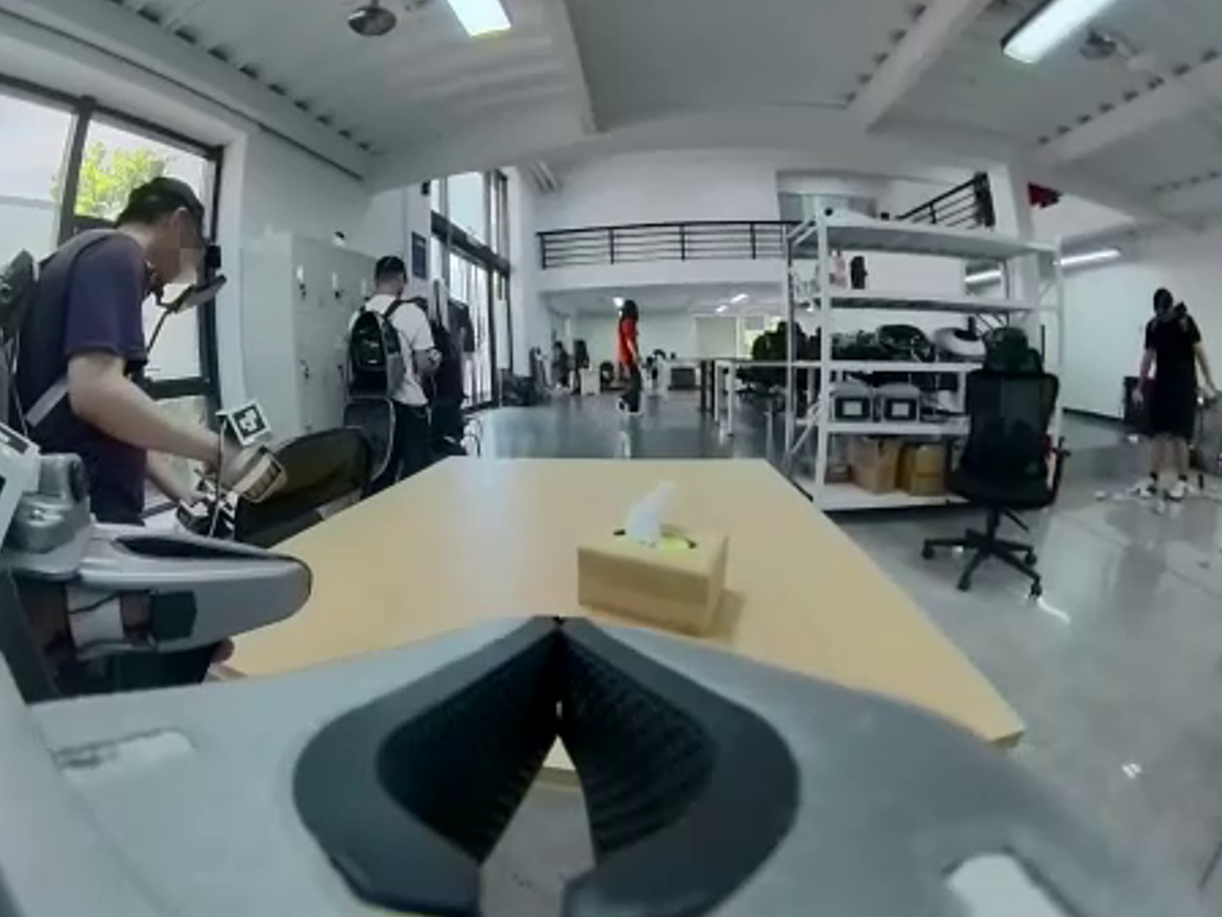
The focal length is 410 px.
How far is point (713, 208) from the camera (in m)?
4.55
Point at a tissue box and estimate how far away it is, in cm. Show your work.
Pixel: (672, 582)
Edges: (579, 562), (722, 587)
Size in the image = sqrt((722 - 579)^2 + (587 - 562)^2) = 145 px
Physical size ≈ 15.9 cm
Depth = focal length * physical size / size in the image = 410 * 15.9 / 145 = 45.0 cm
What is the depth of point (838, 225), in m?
1.93
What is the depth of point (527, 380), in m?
5.04
